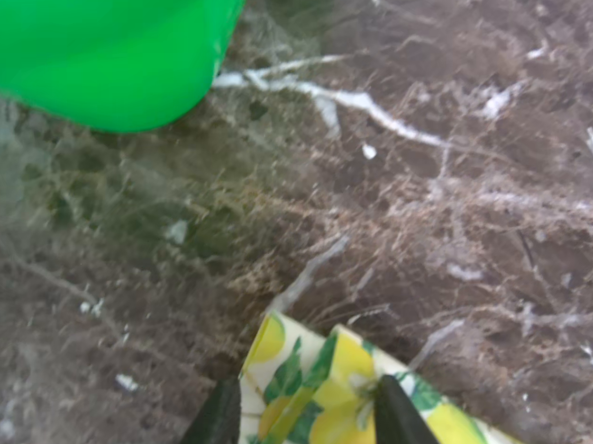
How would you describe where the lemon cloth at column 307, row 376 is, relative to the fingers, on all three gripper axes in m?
right: 0.001 m; up: 0.004 m; forward: 0.004 m

